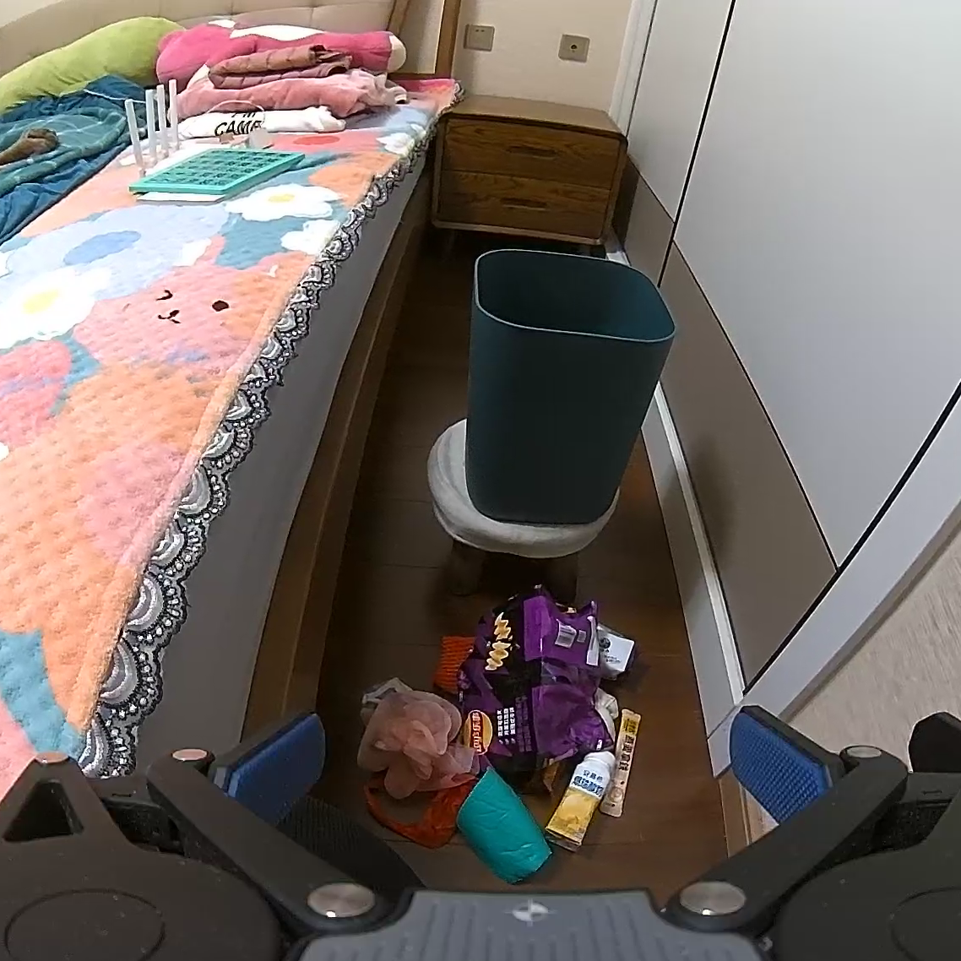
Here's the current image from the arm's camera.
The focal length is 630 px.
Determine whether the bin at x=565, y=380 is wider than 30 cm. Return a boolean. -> False
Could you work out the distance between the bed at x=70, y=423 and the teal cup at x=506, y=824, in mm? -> I'd say 602 mm.
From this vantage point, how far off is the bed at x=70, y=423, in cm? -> 37.5 cm from the camera.
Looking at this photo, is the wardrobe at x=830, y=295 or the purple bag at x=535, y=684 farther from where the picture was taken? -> That's the purple bag.
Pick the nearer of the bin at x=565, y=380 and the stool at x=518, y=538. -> I'd say the bin.
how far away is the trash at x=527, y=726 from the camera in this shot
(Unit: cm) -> Somewhere near 70.1 cm.
